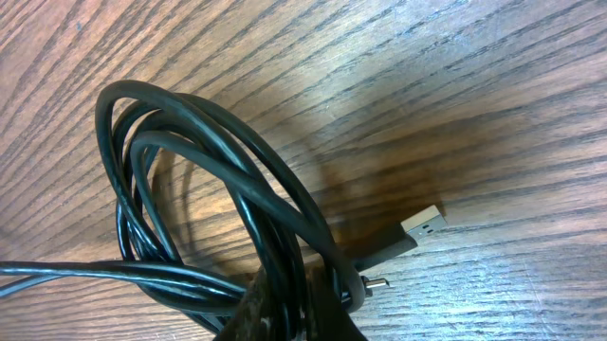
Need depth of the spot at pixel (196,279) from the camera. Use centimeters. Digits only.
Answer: 13.3
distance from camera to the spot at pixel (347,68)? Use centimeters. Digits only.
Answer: 11.0
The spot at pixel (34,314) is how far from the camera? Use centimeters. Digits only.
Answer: 22.1
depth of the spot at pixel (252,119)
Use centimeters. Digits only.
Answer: 12.7
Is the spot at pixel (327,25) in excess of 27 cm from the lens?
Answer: no
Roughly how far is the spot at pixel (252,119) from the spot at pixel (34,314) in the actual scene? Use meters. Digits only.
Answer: 0.234
